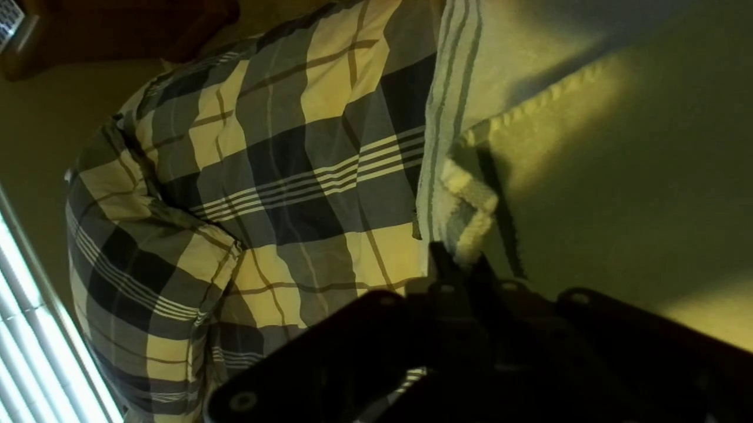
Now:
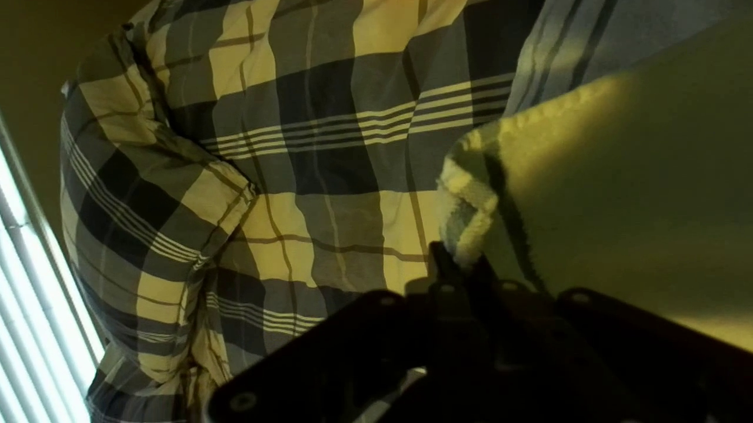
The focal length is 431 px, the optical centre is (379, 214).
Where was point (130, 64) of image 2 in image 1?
[122, 150]
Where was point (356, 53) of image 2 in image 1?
[306, 120]
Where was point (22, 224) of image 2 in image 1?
[37, 306]
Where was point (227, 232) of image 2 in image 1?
[221, 288]
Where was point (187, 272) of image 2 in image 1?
[189, 329]
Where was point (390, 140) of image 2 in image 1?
[344, 189]
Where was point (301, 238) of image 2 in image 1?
[287, 284]
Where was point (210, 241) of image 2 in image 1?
[206, 297]
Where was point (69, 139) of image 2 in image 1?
[74, 223]
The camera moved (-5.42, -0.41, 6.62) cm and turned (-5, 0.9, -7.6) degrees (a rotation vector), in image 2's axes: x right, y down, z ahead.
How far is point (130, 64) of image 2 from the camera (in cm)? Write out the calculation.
Match in image 1: (122, 150)
Lens distortion: small
Without the rotation = (122, 150) rotated by (5, -0.9, 7.6) degrees = (121, 75)
Disparity in y = 75 − 64 = 11 px
Pixels from centre = 75 − 214 = -139 px
Depth = (focal length × move down − pixels from centre × move ahead) ÷ disparity = (431 × (-0.41) − (-139) × 6.62) ÷ 11 = (-176.71 − (-920.18)) ÷ 11 = 743.47 ÷ 11 = 67.6 cm
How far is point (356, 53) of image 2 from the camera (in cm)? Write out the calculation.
Match in image 1: (306, 120)
Lens distortion: small
Without the rotation = (306, 120) rotated by (5, -0.9, 7.6) degrees = (313, 70)
Disparity in x = 313 − 356 = -43 px
Pixels from centre = 313 − 379 = -66 px
Depth = (focal length × move right − pixels from centre × move ahead) ÷ disparity = (431 × (-5.42) − (-66) × 6.62) ÷ (-43) = (-2336.02 − (-436.92)) ÷ (-43) = -1899.1 ÷ (-43) = 44.2 cm
